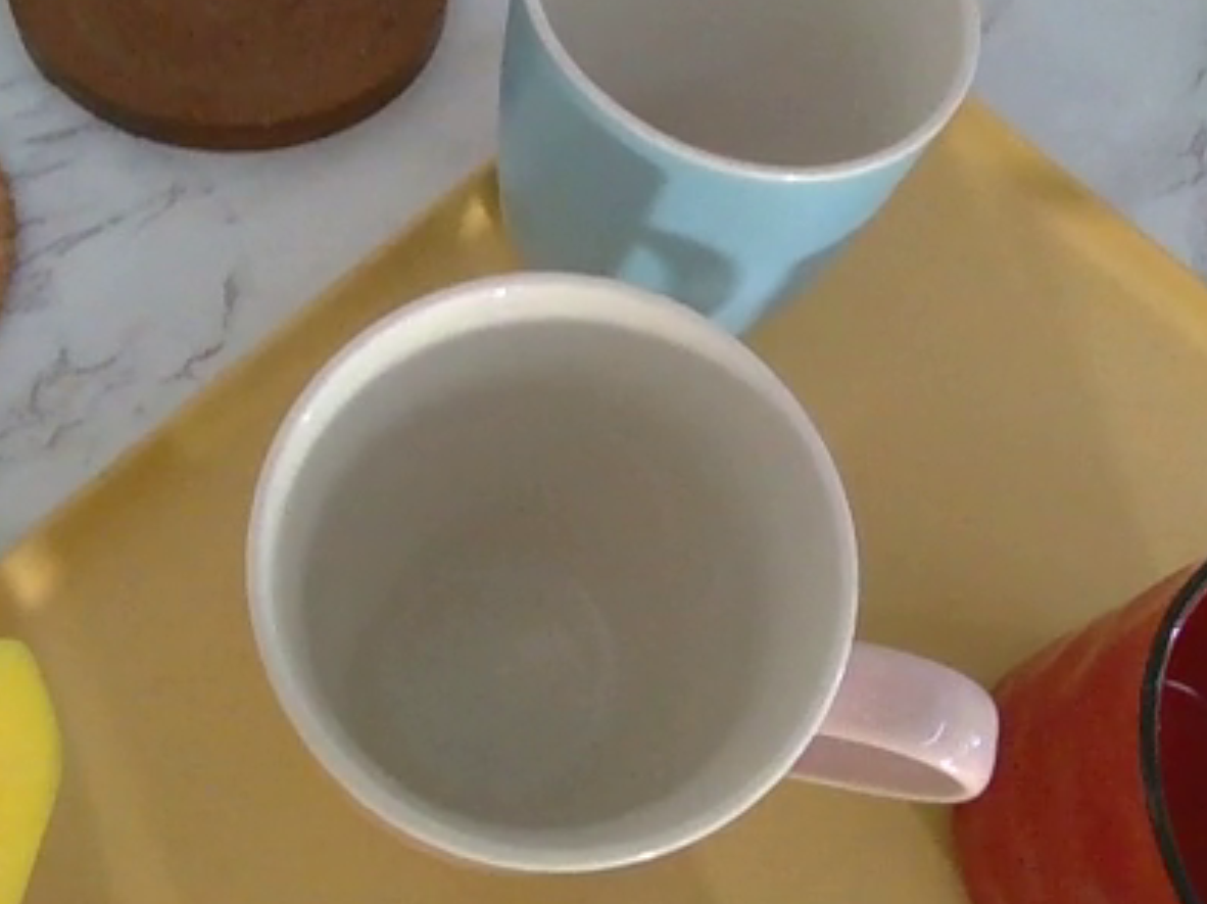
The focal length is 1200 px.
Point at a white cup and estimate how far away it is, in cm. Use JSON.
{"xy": [559, 574], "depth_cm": 25.2}
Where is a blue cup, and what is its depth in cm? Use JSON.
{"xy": [739, 10], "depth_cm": 25.8}
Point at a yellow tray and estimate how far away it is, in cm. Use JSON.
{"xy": [1138, 406], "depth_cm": 30.9}
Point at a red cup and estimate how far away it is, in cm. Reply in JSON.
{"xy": [1138, 838], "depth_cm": 18.0}
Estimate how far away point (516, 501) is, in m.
0.237
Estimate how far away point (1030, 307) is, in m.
0.316
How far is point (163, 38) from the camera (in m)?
0.293
